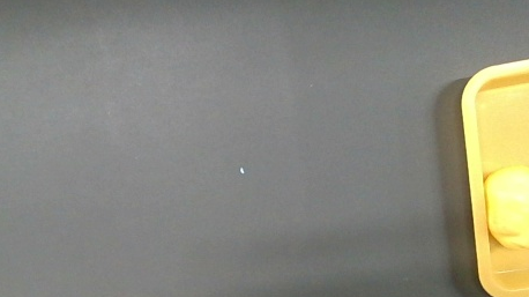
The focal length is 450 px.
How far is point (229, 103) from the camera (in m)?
0.52
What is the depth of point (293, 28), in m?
0.50
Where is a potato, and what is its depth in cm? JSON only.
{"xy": [520, 208], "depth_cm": 46.3}
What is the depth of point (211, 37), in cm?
50.9
